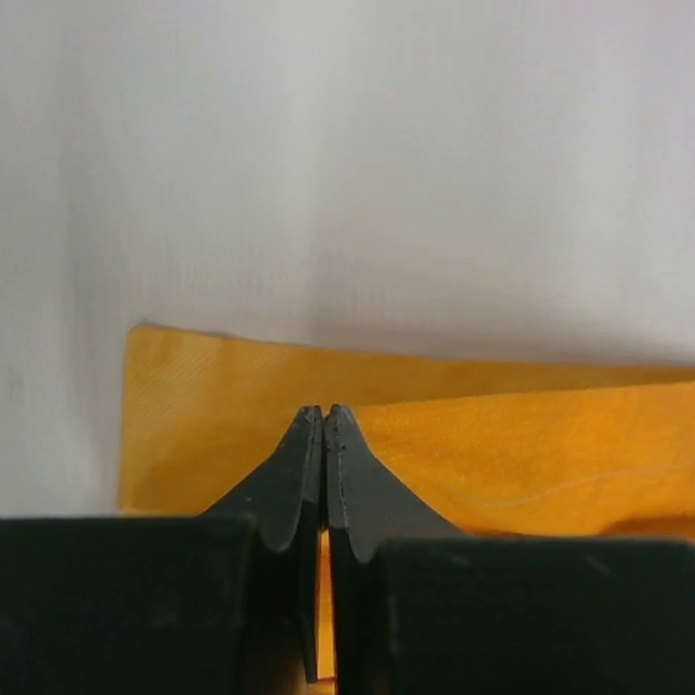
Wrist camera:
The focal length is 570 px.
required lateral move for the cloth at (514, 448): Right.
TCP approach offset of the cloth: 5.0 centimeters.
